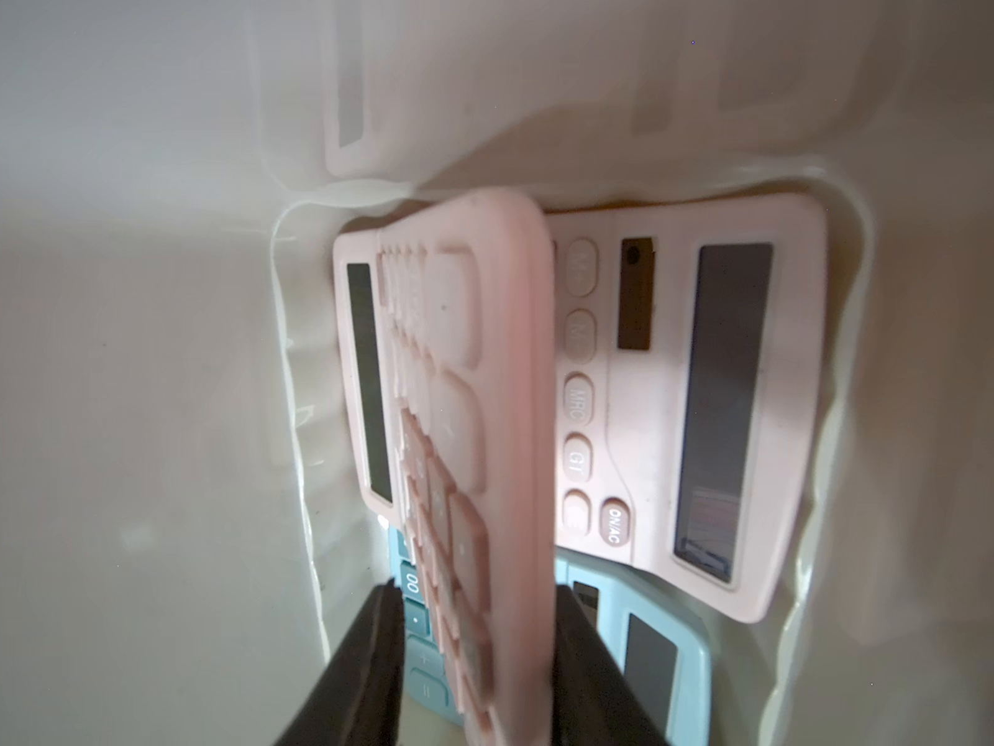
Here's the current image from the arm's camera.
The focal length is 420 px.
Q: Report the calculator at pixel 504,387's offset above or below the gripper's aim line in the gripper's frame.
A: 5.6 cm up
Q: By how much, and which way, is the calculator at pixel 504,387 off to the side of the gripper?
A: 0.3 cm to the right
